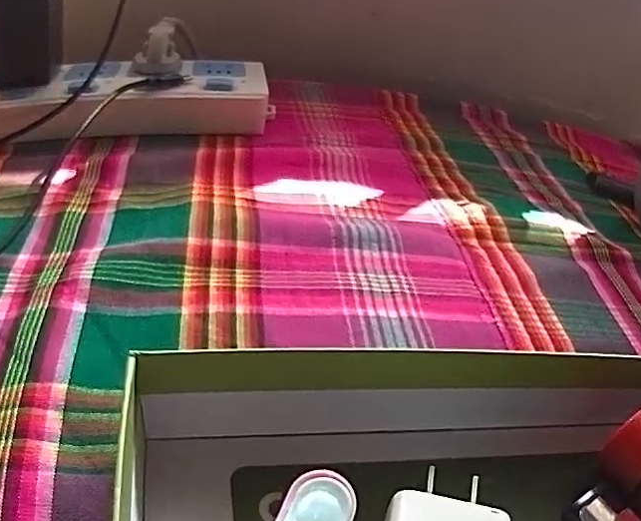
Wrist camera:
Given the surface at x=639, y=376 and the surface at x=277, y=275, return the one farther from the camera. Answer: The surface at x=277, y=275 is farther.
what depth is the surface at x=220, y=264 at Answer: Roughly 0.247 m.
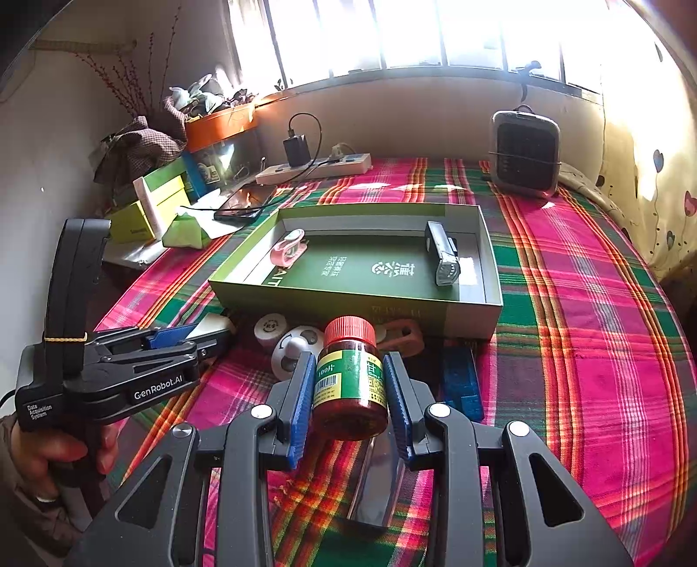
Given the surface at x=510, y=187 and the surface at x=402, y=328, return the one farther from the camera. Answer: The surface at x=510, y=187 is farther.
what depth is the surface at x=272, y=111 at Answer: Roughly 0.605 m.
